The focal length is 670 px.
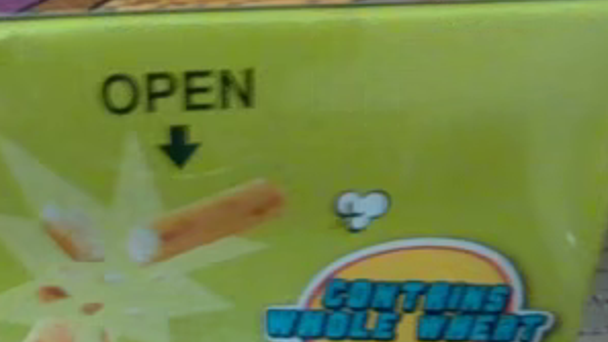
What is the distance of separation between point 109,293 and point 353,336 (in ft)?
0.08

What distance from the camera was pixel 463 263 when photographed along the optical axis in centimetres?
6.6

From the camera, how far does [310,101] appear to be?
5.5 cm

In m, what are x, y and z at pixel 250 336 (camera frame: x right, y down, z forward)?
(-0.005, 0.016, 0.065)

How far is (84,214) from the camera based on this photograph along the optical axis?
5.5 cm

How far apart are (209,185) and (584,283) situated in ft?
0.12

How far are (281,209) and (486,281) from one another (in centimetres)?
2.2

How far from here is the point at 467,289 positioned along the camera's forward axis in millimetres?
67

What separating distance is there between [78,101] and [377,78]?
24 millimetres

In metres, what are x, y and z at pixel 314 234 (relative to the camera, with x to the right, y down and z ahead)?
(0.001, 0.006, 0.061)

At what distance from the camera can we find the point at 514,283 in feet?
0.22

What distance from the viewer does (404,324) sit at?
0.07 m

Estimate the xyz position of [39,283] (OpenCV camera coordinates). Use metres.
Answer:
(-0.024, 0.010, 0.058)

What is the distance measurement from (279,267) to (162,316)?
0.01 metres

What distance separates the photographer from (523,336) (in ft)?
0.23

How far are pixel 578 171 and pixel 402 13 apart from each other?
2.2 centimetres

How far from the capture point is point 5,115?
0.05 m

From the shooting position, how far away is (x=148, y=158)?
5.4 cm
